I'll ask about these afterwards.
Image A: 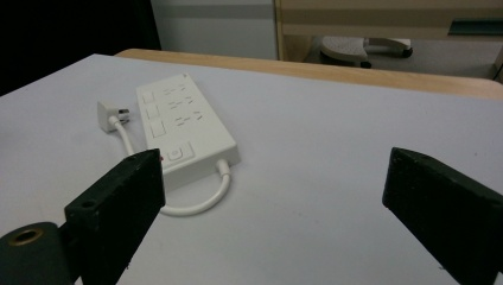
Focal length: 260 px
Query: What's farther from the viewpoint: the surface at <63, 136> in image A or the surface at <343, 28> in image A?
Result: the surface at <343, 28> in image A
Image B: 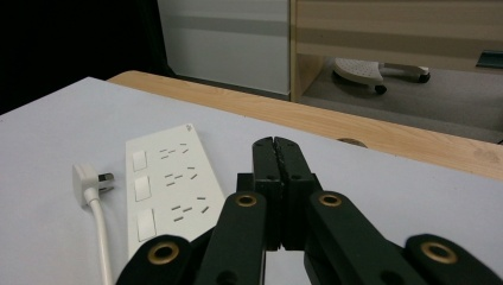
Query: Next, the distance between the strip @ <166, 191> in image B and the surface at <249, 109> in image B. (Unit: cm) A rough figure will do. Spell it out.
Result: twenty-three centimetres
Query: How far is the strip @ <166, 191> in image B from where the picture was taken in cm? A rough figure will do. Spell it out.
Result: twenty-four centimetres
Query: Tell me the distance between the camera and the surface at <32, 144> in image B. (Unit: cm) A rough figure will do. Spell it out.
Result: thirty-seven centimetres
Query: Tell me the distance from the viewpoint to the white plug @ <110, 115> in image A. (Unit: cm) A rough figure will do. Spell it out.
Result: thirty-four centimetres
